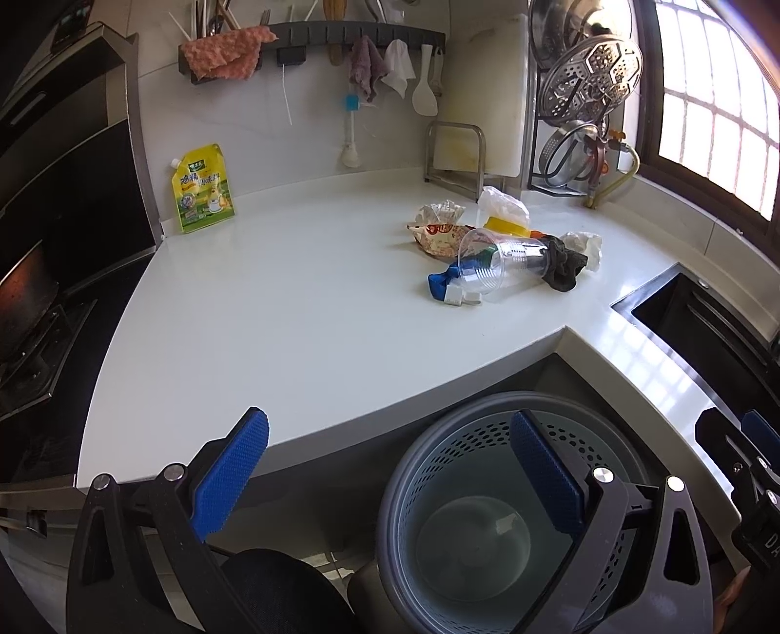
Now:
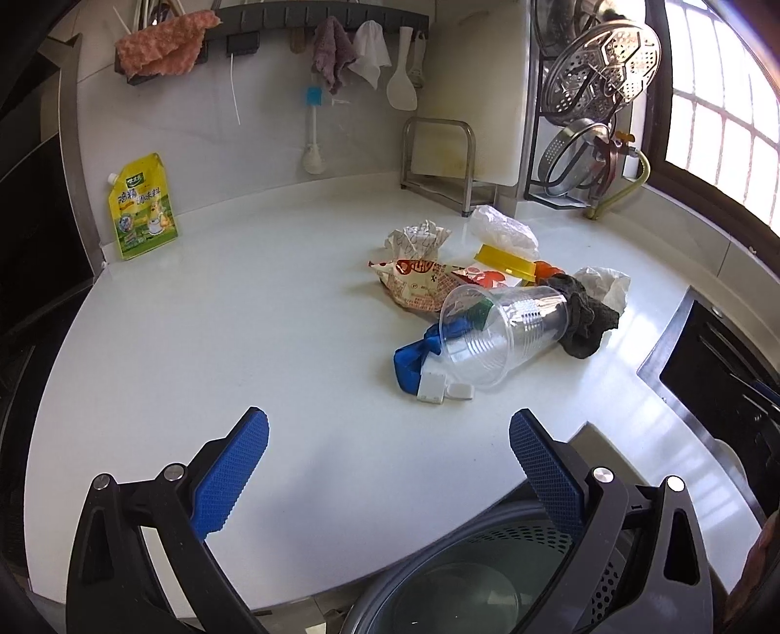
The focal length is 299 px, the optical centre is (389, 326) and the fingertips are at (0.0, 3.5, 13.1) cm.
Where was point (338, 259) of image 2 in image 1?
[378, 228]
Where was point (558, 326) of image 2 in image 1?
[541, 265]
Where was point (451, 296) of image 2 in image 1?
[464, 241]
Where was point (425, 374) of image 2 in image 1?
[449, 287]
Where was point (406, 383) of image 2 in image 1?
[437, 292]
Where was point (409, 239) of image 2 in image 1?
[435, 212]
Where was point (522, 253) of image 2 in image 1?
[518, 221]
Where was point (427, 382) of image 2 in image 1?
[450, 292]
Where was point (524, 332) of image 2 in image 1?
[513, 261]
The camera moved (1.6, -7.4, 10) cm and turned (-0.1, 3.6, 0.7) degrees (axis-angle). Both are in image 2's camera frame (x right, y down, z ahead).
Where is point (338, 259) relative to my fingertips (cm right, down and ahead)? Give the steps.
Match in image 1: (378, 228)
Lens distortion: too large to triangulate
Depth by eye ≈ 35.1 cm
Right of the camera ≈ -6.2 cm
Down from the camera ≈ -8.0 cm
From the fingertips = (right, down, depth) - fingertips = (-6.2, -8.0, 35.1) - (0.0, 3.5, 13.1) = (-6.2, -11.5, 22.0) cm
If I closed now, would that point be between the fingertips? no
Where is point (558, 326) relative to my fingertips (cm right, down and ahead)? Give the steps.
Match in image 1: (541, 265)
Lens distortion: too large to triangulate
Depth by eye ≈ 21.3 cm
Right of the camera ≈ 13.5 cm
Down from the camera ≈ 0.0 cm
From the fingertips = (right, down, depth) - fingertips = (13.5, 0.0, 21.3) - (0.0, 3.5, 13.1) = (13.5, -3.5, 8.2) cm
If I closed now, would that point be between the fingertips? no
